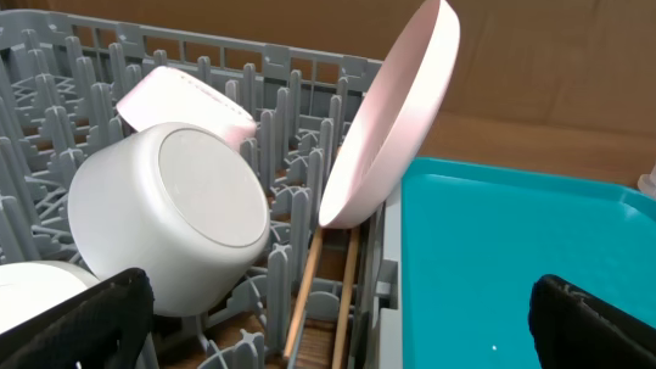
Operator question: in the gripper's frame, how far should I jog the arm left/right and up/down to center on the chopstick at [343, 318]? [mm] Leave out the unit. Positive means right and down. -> 1, 137
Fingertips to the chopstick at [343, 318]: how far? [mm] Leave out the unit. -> 176
